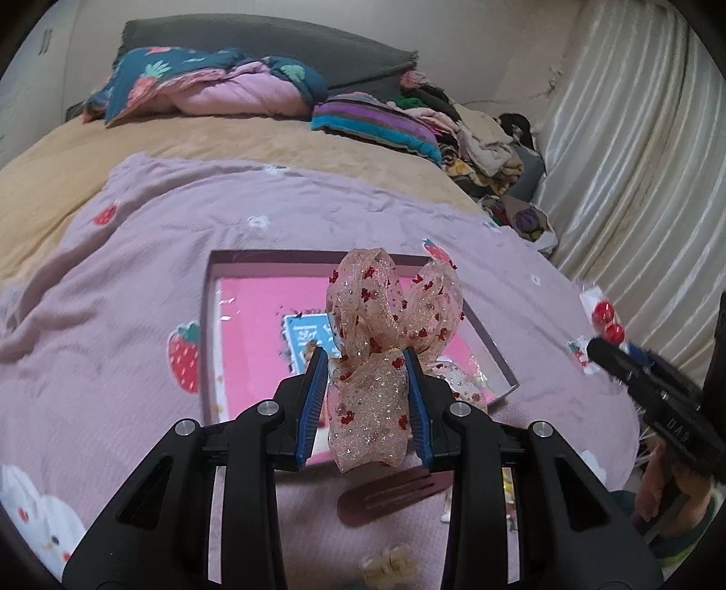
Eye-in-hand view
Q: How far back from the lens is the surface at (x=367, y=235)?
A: 45.7cm
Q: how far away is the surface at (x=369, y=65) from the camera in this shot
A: 147.2cm
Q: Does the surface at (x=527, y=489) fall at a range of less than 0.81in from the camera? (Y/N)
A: N
